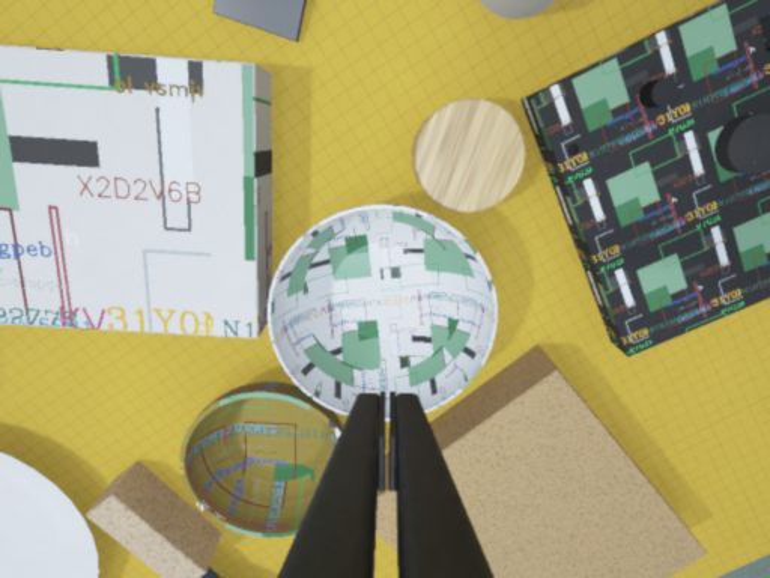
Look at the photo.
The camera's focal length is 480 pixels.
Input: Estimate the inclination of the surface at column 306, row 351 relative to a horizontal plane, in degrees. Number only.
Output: 63
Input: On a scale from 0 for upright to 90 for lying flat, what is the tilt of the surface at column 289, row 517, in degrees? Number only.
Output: 12
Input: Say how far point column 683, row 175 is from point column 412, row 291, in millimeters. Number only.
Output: 156
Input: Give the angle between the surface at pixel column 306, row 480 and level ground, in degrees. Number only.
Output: 51
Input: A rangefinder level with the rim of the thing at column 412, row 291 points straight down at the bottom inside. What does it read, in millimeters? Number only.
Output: 47
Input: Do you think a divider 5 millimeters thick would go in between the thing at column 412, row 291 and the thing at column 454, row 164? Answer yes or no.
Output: yes
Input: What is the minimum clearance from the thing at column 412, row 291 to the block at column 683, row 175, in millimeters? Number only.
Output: 59
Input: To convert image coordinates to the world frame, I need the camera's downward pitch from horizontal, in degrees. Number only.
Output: 73
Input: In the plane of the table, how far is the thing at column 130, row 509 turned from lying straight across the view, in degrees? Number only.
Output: 51
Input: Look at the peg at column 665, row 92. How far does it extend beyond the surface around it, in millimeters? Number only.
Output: 12
